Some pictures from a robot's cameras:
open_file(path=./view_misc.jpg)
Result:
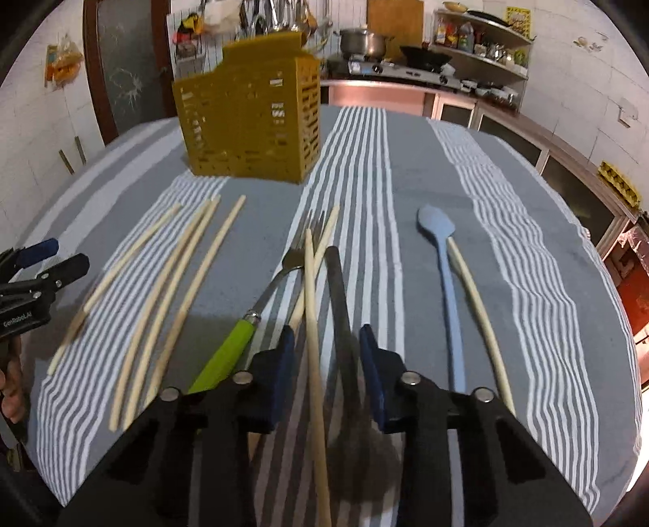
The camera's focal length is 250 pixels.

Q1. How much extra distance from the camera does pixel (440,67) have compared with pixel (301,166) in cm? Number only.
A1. 74.8

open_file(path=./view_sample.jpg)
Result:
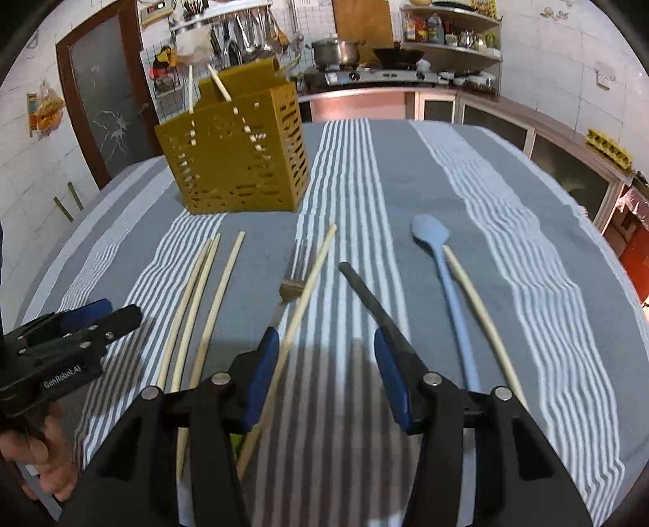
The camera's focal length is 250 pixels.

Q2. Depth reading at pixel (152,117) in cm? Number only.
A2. 105.8

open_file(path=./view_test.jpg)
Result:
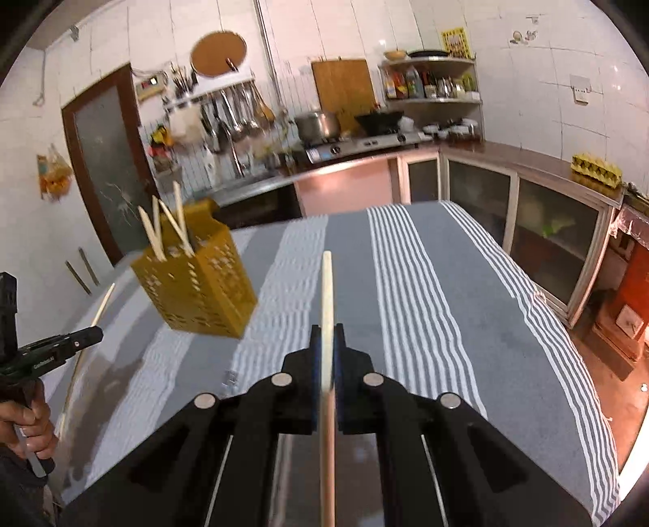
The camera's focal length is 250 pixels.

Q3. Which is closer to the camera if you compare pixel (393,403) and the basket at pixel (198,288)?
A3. pixel (393,403)

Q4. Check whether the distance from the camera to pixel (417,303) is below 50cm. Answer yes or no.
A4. yes

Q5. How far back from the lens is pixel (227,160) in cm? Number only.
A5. 139.9

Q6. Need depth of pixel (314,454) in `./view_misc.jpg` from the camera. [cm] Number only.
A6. 9.5

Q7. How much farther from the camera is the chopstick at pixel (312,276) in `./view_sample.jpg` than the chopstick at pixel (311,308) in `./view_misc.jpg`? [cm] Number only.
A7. 4.0

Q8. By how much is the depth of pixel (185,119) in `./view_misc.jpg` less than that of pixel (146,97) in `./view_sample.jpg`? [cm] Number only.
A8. 73.3

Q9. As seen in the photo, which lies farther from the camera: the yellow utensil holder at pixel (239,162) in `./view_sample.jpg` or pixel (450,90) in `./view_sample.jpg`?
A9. pixel (450,90) in `./view_sample.jpg`

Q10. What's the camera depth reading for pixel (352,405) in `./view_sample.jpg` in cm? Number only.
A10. 12.2

